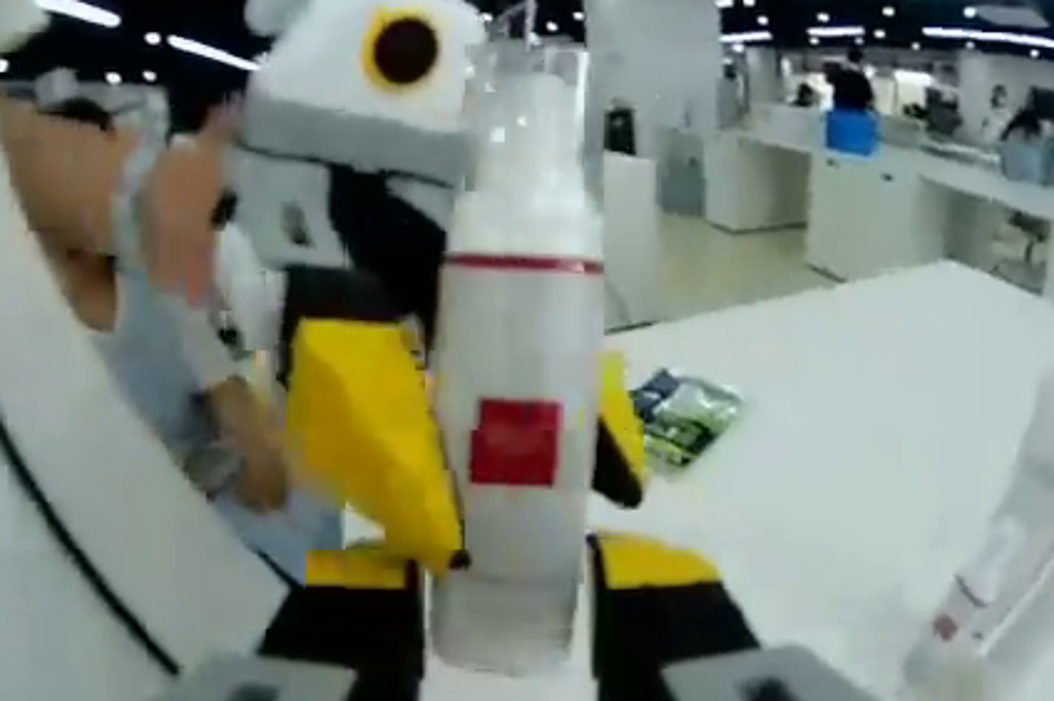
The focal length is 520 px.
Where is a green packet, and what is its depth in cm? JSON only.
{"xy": [677, 413], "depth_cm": 48.4}
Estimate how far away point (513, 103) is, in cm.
9.1
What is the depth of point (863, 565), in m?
0.28
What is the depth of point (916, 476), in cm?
33.9
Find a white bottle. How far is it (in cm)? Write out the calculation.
Location: (515, 436)
Endpoints: (433, 362), (597, 362)
Span in the image = 597 − 433 = 164 px
Real span ≈ 2.8 cm
Distance from the camera = focal length × real span ÷ span in the image = 520 × 2.8 ÷ 164 = 8.9 cm
